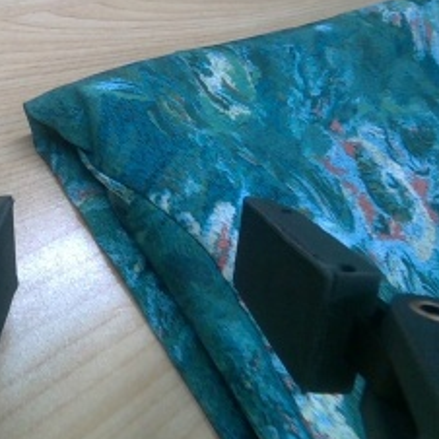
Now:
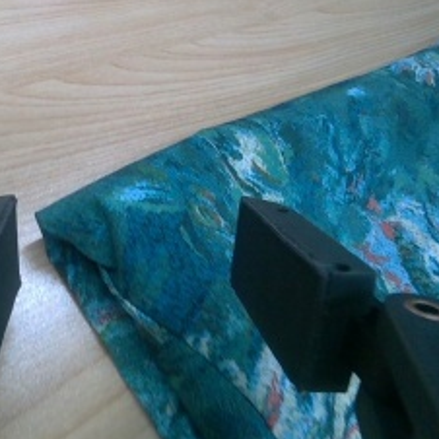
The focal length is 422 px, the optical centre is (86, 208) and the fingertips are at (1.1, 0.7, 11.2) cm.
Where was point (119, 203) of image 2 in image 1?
[95, 90]
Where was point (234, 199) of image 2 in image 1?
[202, 106]
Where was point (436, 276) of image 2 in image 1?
[390, 188]
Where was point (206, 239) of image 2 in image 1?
[171, 123]
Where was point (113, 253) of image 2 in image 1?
[90, 136]
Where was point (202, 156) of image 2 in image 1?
[175, 68]
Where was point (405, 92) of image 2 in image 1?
[370, 30]
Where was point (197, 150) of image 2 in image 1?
[169, 63]
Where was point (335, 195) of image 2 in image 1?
[299, 114]
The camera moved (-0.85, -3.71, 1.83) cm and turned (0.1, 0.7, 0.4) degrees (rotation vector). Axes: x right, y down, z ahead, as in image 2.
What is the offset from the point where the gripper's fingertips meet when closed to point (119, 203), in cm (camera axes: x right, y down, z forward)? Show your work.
In image 1: (95, 90)
Lens distortion: small
Without the rotation = (95, 90) rotated by (-0.1, -0.7, -0.4) degrees = (89, 91)
Shift in y = 91 − 203 = -112 px
Pixels from centre = 91 − 208 = -117 px
Depth = (focal length × move down − pixels from centre × move ahead) ÷ shift = (422 × (-3.71) − (-117) × 1.83) ÷ (-112) = (-1565.62 − (-214.11)) ÷ (-112) = -1351.51 ÷ (-112) = 12.1 cm
Right of the camera = (x − centre x) × depth ÷ focal length = (119 − 86) × 12.1 ÷ 422 = 0.9 cm
Down from the camera = (y − centre y) × depth ÷ focal length = (203 − 208) × 12.1 ÷ 422 = -0.1 cm
From the fingertips = (right, down, depth) − fingertips = (0.9, -0.1, 12.1) − (1.1, 0.7, 11.2) = (-0.2, -0.8, 0.9) cm
Would the fingertips close on that exact spot? maybe
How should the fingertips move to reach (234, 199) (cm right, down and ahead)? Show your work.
In image 1: (202, 106)
Lens distortion: small
Without the rotation = (202, 106) rotated by (-0.1, -0.7, -0.4) degrees = (196, 106)
Shift in y = 106 − 199 = -93 px
Pixels from centre = 106 − 208 = -102 px
Depth = (focal length × move down − pixels from centre × move ahead) ÷ shift = (422 × (-3.71) − (-102) × 1.83) ÷ (-93) = (-1565.62 − (-186.66)) ÷ (-93) = -1378.96 ÷ (-93) = 14.8 cm
Right of the camera = (x − centre x) × depth ÷ focal length = (234 − 86) × 14.8 ÷ 422 = 5.2 cm
Down from the camera = (y − centre y) × depth ÷ focal length = (199 − 208) × 14.8 ÷ 422 = -0.3 cm
From the fingertips = (right, down, depth) − fingertips = (5.2, -0.3, 14.8) − (1.1, 0.7, 11.2) = (4.1, -1.0, 3.6) cm
Would the fingertips close on that exact spot? no
